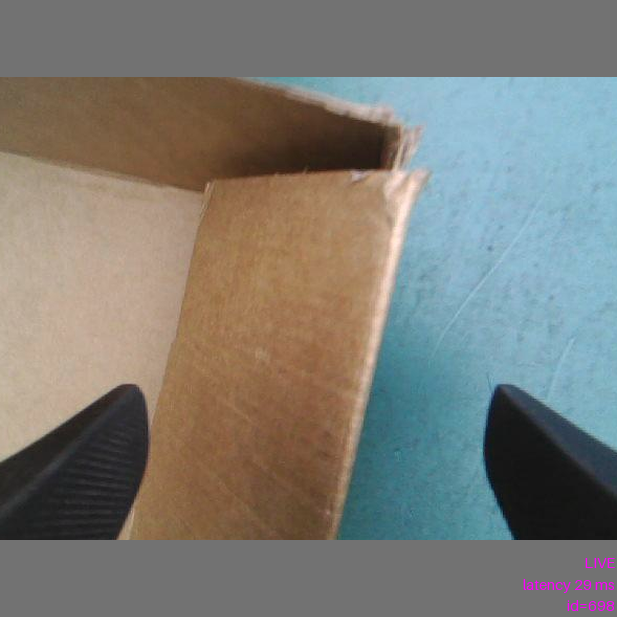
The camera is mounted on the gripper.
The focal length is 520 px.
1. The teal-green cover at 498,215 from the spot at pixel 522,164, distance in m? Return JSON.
{"answer_m": 0.023}
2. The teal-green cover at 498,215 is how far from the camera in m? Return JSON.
{"answer_m": 0.216}
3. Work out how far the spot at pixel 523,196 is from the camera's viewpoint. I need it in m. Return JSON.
{"answer_m": 0.215}
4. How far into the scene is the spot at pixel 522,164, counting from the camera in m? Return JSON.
{"answer_m": 0.215}
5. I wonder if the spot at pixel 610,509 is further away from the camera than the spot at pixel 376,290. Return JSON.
{"answer": false}
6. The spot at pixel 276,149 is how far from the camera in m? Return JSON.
{"answer_m": 0.156}
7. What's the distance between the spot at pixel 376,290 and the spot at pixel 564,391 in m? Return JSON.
{"answer_m": 0.142}
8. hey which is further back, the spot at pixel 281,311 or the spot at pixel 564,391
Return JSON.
{"answer": "spot at pixel 564,391"}
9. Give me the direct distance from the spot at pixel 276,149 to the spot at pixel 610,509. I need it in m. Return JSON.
{"answer_m": 0.123}
